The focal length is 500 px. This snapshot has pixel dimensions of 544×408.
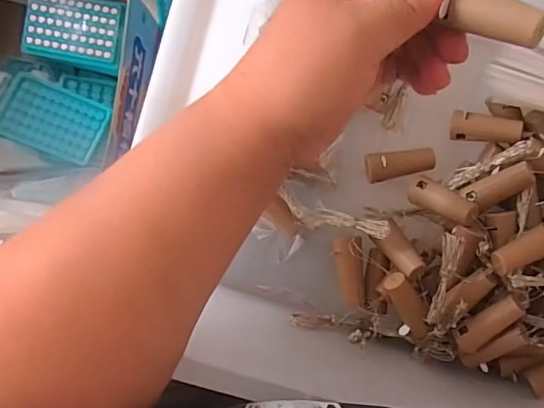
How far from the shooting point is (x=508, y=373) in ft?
1.16

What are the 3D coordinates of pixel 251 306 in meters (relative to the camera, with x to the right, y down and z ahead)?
(-0.013, 0.075, 0.370)

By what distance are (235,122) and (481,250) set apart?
185mm

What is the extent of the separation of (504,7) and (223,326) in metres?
0.24

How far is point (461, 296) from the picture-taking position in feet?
1.05

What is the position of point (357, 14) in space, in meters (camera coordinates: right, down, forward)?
(0.035, -0.075, 0.199)

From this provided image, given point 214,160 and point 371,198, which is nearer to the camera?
point 214,160

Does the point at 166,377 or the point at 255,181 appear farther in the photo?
the point at 166,377

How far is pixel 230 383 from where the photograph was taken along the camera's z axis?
0.28 meters

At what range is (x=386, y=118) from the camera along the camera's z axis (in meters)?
0.36

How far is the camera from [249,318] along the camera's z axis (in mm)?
346

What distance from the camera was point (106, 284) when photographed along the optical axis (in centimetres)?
21.9

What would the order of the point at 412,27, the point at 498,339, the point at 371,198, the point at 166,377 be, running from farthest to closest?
the point at 371,198
the point at 498,339
the point at 166,377
the point at 412,27

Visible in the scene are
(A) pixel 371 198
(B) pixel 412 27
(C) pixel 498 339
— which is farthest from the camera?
(A) pixel 371 198

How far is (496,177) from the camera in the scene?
322 mm

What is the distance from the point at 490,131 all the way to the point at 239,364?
22.8cm

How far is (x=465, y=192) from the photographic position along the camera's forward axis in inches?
13.18

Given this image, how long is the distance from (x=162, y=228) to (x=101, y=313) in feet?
0.15

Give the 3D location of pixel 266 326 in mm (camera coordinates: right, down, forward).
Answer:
(-2, 84, 342)

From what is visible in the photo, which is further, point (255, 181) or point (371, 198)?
point (371, 198)

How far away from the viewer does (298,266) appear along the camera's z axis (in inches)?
14.99

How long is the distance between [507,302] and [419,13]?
203mm

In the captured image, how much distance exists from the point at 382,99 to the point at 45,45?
62.2cm
